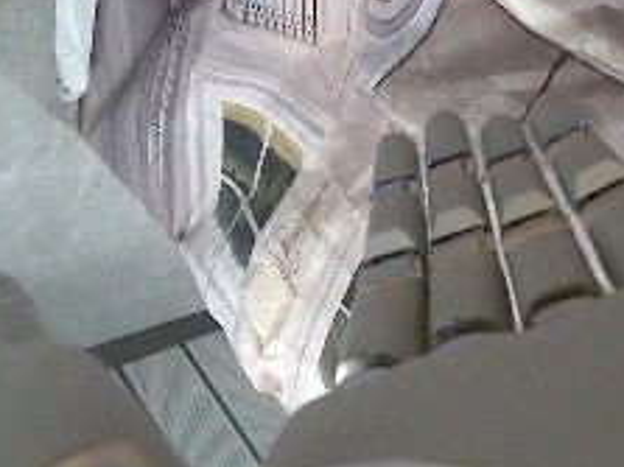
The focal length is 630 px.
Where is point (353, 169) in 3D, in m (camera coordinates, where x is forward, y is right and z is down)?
(0.704, 0.051, -0.068)

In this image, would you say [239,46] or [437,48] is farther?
[239,46]

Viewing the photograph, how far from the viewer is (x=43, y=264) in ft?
4.804

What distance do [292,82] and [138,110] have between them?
0.324m

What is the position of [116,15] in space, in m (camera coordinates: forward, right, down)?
(1.024, -0.301, -0.319)

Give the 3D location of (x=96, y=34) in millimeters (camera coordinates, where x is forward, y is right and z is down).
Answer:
(1061, -341, -300)

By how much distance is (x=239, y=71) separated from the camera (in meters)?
0.833

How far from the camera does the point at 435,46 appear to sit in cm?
64.5

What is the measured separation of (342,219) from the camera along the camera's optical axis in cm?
69.4

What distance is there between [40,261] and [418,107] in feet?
3.529

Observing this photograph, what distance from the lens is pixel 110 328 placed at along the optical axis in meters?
1.756

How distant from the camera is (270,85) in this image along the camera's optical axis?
82.4 cm

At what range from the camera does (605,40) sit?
0.510m

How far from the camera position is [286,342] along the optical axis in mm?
761

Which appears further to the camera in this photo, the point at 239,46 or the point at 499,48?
the point at 239,46

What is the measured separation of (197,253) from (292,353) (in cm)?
29.9

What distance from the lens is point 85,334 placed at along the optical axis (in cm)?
170.9

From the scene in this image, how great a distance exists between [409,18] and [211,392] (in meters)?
1.273

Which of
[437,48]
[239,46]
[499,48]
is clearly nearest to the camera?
[499,48]

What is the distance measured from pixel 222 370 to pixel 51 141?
0.756 metres

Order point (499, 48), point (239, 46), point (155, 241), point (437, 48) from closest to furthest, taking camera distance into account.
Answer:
point (499, 48) → point (437, 48) → point (239, 46) → point (155, 241)

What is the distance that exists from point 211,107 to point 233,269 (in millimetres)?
208
